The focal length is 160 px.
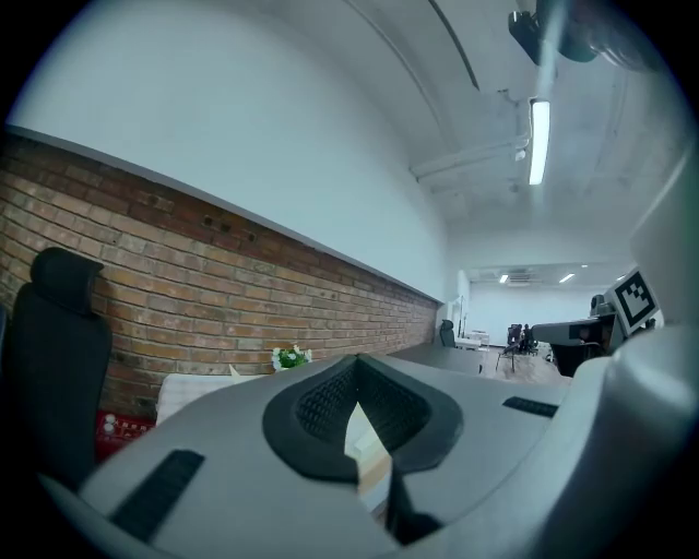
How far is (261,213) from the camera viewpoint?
561 millimetres

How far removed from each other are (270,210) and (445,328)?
2771mm

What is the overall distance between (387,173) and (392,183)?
0.11 meters

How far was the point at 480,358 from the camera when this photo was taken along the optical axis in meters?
1.42

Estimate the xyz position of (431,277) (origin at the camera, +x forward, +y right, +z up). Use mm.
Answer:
(2065, 1072, -18)

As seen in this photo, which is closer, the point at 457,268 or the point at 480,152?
the point at 480,152

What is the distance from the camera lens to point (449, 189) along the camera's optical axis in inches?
84.63

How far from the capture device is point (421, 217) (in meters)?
1.82

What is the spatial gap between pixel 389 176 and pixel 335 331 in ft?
4.34

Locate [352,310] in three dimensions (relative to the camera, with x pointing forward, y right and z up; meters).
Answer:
(1.124, 0.011, -0.235)

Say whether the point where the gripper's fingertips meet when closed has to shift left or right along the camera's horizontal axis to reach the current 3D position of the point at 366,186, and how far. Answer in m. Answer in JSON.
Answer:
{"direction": "right", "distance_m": 0.099}

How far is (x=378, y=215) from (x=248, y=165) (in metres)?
0.86

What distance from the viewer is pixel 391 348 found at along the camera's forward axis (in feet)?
4.97

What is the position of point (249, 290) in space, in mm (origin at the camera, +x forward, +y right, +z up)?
(651, -436, -63)

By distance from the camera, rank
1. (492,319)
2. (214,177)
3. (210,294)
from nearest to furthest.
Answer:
(214,177) → (210,294) → (492,319)

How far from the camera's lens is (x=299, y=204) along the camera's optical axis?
2.240 ft

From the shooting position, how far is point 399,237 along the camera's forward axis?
1370 millimetres

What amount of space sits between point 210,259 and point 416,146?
2.35 m

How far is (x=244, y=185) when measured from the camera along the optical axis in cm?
50.4

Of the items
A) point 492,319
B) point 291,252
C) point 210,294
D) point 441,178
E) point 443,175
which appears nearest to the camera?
point 210,294

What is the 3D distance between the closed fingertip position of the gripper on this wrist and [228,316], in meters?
0.70

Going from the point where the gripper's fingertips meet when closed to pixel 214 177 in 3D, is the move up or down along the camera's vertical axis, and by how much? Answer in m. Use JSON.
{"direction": "up", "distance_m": 0.394}

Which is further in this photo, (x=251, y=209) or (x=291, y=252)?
(x=291, y=252)

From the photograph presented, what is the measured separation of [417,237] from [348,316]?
118.2 cm

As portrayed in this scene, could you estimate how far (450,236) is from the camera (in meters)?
2.92

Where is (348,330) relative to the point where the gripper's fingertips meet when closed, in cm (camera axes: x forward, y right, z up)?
(98.4, -2.0, -31.2)

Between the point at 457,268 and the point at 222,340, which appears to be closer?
the point at 222,340
